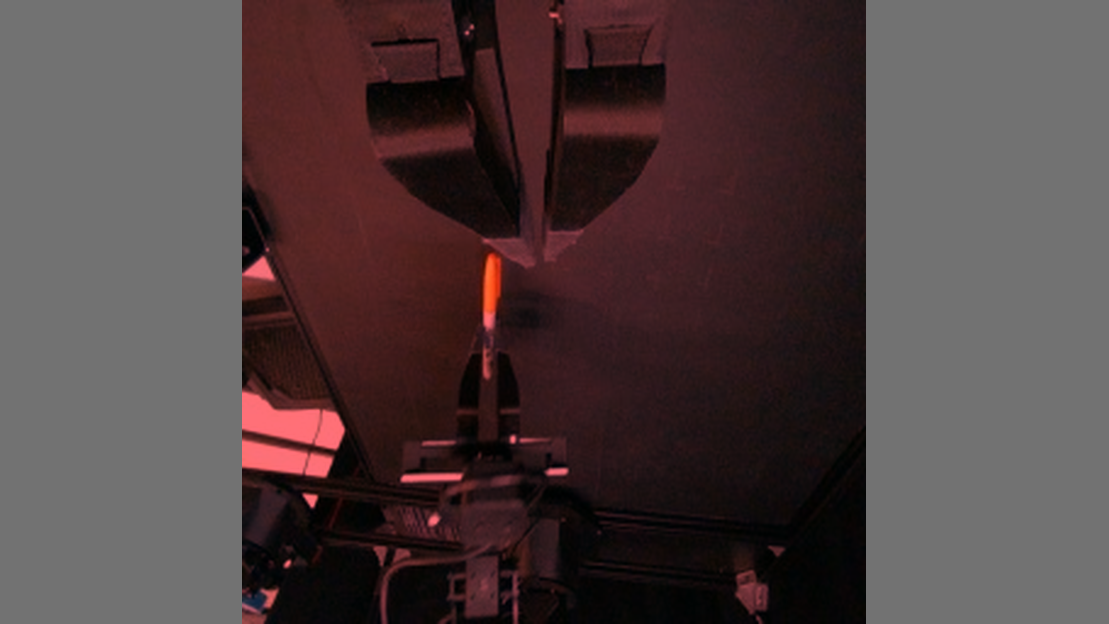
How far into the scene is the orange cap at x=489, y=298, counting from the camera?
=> 0.371 metres
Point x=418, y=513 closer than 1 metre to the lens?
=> yes
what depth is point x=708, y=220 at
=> 0.357 metres
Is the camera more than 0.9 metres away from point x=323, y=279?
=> no
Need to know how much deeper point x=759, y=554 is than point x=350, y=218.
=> 0.312 metres
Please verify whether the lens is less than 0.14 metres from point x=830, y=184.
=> no
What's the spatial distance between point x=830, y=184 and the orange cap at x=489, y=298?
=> 0.315 metres
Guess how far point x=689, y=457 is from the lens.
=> 0.561 metres
